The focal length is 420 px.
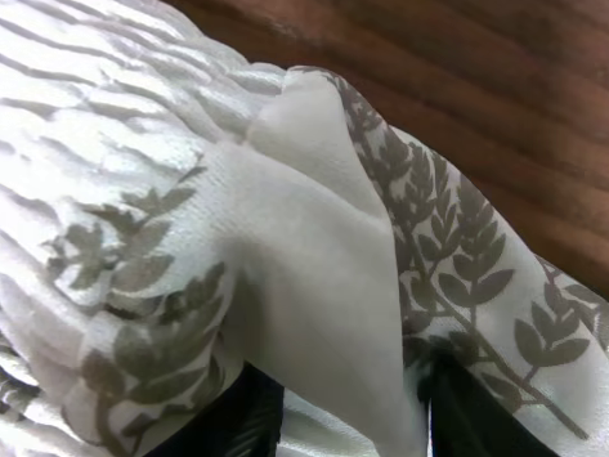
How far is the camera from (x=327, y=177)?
81 millimetres

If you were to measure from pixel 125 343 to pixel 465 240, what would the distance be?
0.07 meters

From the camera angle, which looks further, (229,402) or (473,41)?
(473,41)

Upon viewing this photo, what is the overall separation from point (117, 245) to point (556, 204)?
97mm

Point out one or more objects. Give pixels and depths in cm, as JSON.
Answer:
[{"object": "dress", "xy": [321, 254], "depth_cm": 7.8}]

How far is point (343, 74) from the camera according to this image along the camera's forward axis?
93 millimetres

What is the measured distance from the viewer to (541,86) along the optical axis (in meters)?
0.09

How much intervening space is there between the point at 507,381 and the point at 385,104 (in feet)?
0.22

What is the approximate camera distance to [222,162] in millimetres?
80

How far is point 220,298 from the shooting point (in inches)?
3.14

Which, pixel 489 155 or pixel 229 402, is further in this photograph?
pixel 489 155

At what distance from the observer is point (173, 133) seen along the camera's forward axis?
0.272 ft

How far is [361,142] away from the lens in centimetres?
8.7

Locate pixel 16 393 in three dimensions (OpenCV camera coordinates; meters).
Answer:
(-0.058, 0.033, 0.091)

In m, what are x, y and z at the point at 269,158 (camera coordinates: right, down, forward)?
(-0.006, -0.013, 0.081)

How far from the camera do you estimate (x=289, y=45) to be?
0.09m

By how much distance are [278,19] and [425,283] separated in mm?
65
